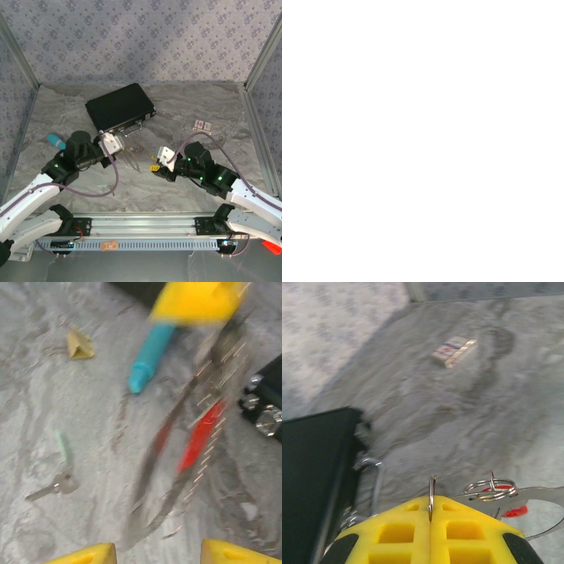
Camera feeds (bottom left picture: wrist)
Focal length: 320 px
What's the along-axis gap between the gripper tips and the small yellow scrap @ x=79, y=344? Roughly is fine.
Approximately 40 centimetres.

how far ahead along the gripper direction is the green key @ x=67, y=485
Roughly is fine.
Approximately 21 centimetres.

Is the gripper pointing at the small yellow scrap @ x=79, y=344 tightly enough, meaning within 5 centimetres?
No.

